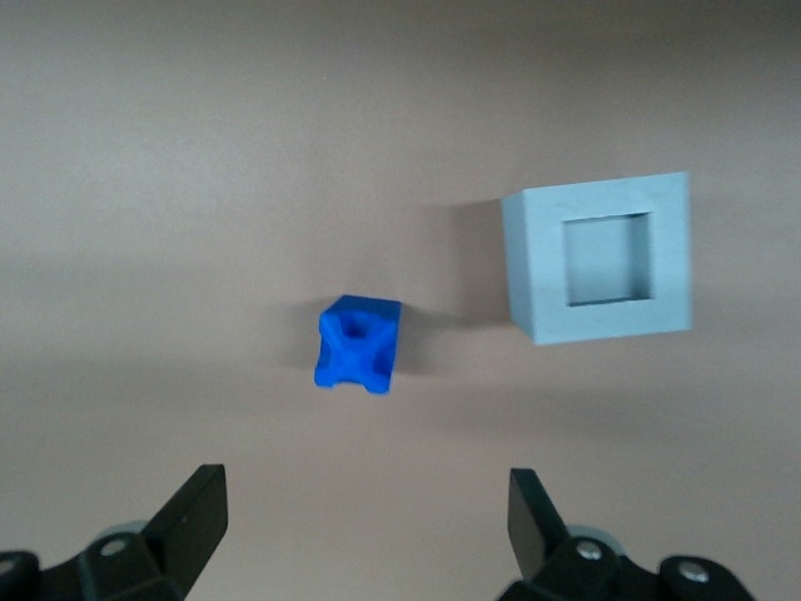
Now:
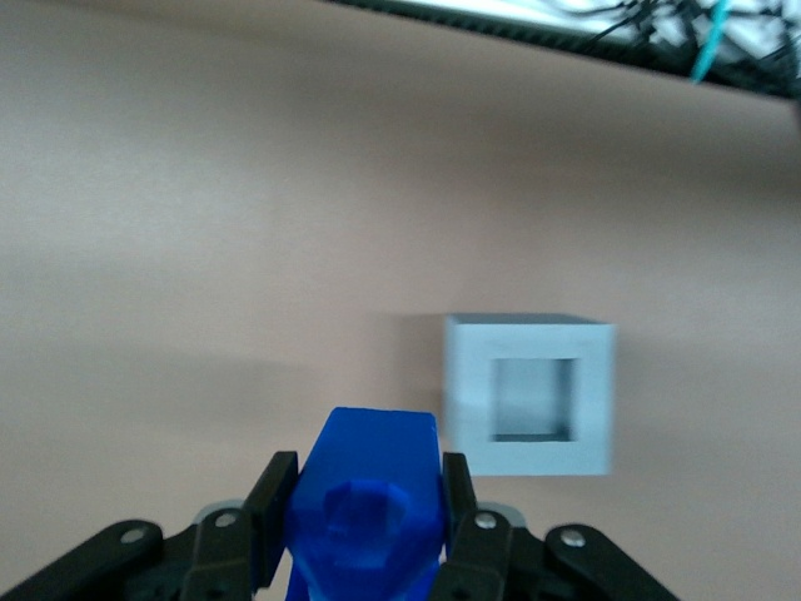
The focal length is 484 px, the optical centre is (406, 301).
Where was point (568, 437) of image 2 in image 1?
[646, 296]
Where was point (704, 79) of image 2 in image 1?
out of view
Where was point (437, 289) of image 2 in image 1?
[488, 173]
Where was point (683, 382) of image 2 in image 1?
[757, 241]
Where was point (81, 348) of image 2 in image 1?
[144, 277]
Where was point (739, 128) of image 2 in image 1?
out of view
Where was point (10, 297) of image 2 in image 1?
[69, 234]
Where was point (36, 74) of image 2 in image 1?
out of view
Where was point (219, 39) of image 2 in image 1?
out of view
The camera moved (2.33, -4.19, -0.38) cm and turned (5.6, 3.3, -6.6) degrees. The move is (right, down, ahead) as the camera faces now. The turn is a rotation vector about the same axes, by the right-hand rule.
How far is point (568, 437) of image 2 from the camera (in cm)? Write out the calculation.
In image 1: (646, 296)
Lens distortion: small
Corrected for the turn = (646, 296) rotated by (-5.6, -3.3, 6.6) degrees = (610, 368)
Parallax in y = 368 - 437 = -69 px
Pixels from centre = 368 - 301 = 67 px
Depth = (focal length × move down - pixels from centre × move ahead) / parallax = (484 × (-4.19) - 67 × (-0.38)) / (-69) = (-2027.96 - (-25.46)) / (-69) = -2002.5 / (-69) = 29.0 cm
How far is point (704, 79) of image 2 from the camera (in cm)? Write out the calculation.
In image 1: out of view, so can't triangulate
Estimated depth ≈ 36.0 cm
